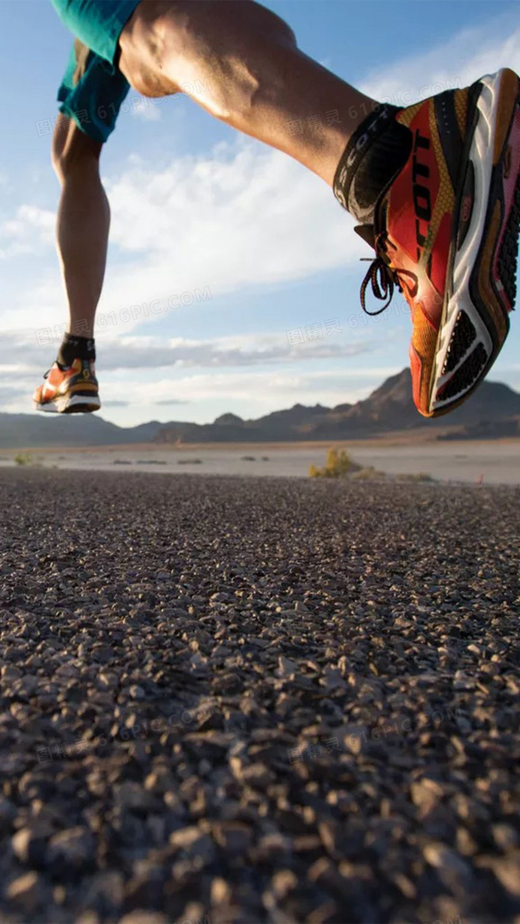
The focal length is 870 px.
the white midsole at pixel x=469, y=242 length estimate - 26.7 centimeters
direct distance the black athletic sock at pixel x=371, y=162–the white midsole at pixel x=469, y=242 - 10.0 centimeters
